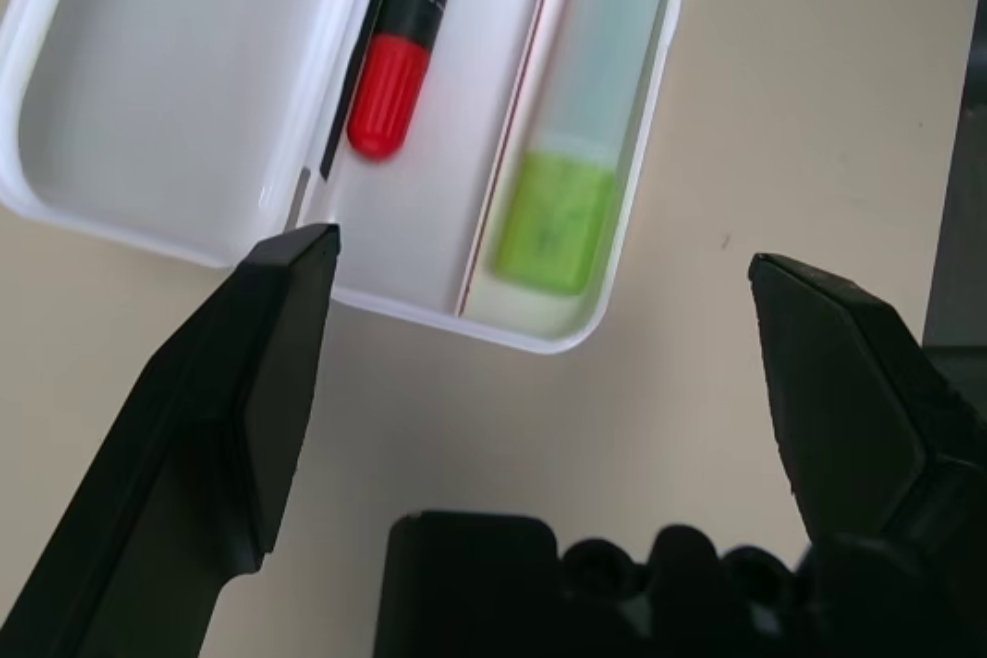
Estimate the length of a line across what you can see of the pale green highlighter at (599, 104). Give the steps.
True span ≈ 2.5 cm
Edges: (544, 89), (631, 114)
Span in pixels = sqrt((631 - 544)^2 + (114 - 89)^2) = 91 px
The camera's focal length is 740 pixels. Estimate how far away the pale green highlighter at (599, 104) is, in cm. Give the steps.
Distance = focal length * true span / span in pixels = 740 * 2.5 / 91 = 20.3 cm
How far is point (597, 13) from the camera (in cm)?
21.3
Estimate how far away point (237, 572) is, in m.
0.085
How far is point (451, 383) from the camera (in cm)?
19.9
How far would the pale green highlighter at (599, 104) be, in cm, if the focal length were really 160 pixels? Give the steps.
Distance = focal length * true span / span in pixels = 160 * 2.5 / 91 = 4.4 cm
